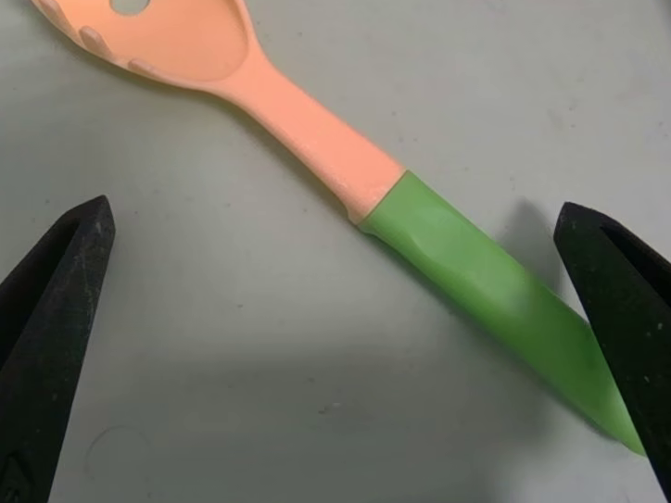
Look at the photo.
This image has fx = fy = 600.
Tell me the distance from the viewpoint to pixel x=133, y=262.
(A) 1.3 inches (B) 3.2 inches (C) 5.0 inches (D) 2.1 inches
Answer:
C
What's the distance from my viewpoint to pixel x=147, y=288?
(A) 9.9 inches (B) 5.0 inches
Answer:
B
Let me know the depth of pixel x=481, y=316.
(A) 1.8 inches (B) 5.1 inches (C) 3.0 inches
Answer:
B
What distance separates pixel x=470, y=492 from the camera?
(A) 5.0 inches (B) 3.2 inches
Answer:
A
Give the 3D distance separating pixel x=470, y=492 and pixel x=87, y=78.
(A) 2.7 inches (B) 4.9 inches
Answer:
B
